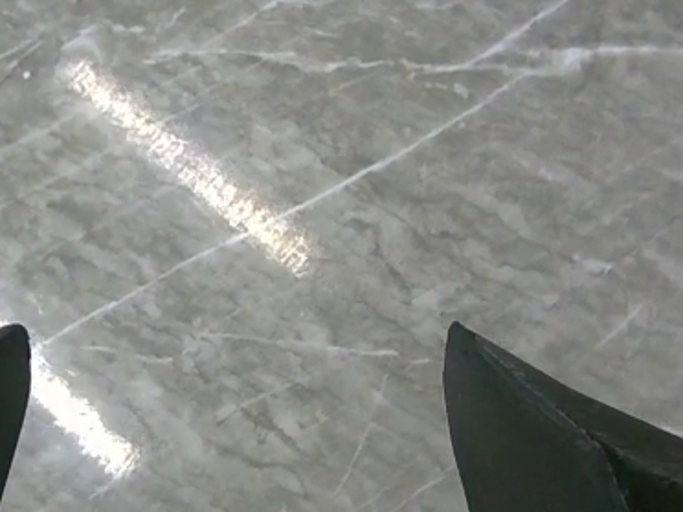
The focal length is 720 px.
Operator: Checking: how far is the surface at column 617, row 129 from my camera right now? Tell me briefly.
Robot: 35.9 cm, roughly.
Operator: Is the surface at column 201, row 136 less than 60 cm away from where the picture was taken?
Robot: yes
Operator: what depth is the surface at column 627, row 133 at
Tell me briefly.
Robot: 35.8 cm or so.
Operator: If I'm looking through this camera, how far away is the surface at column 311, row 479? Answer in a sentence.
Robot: It's 32.7 cm away.
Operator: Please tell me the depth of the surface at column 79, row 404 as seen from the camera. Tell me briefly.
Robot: Roughly 33.8 cm from the viewpoint.
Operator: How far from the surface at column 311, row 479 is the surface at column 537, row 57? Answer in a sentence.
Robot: I'd say 23.1 cm.
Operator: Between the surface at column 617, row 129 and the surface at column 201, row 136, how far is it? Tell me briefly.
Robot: Around 20.3 cm.
